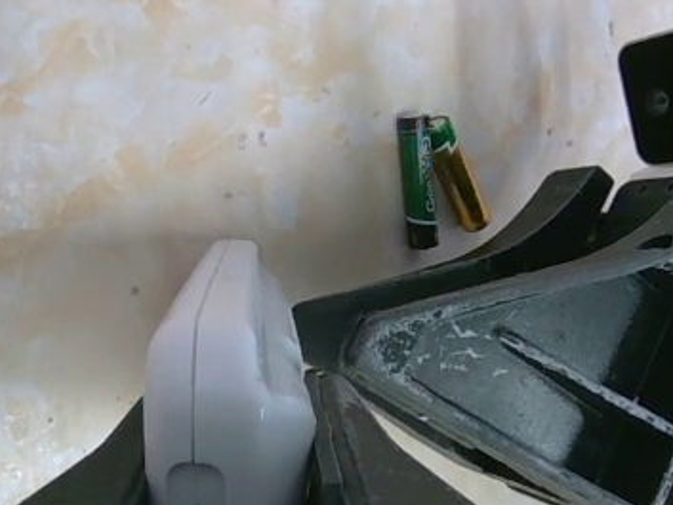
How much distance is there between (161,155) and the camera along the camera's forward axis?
0.207m

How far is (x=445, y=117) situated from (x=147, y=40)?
111 mm

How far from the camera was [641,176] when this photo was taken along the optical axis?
27.2 centimetres

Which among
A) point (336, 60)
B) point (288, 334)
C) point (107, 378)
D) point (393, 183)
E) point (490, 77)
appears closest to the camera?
point (288, 334)

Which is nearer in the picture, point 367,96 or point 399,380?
point 399,380

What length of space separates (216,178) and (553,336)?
94mm

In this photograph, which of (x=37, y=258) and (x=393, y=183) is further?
(x=393, y=183)

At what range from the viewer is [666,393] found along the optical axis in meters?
0.203

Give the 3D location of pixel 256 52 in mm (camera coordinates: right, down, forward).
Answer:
(-22, -54, 226)

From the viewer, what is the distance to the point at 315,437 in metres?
0.118

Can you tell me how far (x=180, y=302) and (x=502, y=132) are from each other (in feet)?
0.718

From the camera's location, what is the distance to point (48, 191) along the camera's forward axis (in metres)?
0.186

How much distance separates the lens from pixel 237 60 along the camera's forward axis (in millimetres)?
221

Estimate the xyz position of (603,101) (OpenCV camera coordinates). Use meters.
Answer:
(0.109, -0.062, 0.358)

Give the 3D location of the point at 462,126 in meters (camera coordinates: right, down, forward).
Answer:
(0.042, -0.043, 0.293)

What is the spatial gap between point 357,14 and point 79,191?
10.6 centimetres

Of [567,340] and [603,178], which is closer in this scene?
[567,340]

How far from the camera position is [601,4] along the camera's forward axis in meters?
0.350

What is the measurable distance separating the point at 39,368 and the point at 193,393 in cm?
10.9

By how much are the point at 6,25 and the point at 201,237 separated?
7.2 centimetres

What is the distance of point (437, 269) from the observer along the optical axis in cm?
23.3

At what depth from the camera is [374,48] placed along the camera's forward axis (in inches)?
10.18

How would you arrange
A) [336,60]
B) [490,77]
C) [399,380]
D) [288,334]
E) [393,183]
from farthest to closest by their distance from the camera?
[490,77] → [393,183] → [336,60] → [399,380] → [288,334]
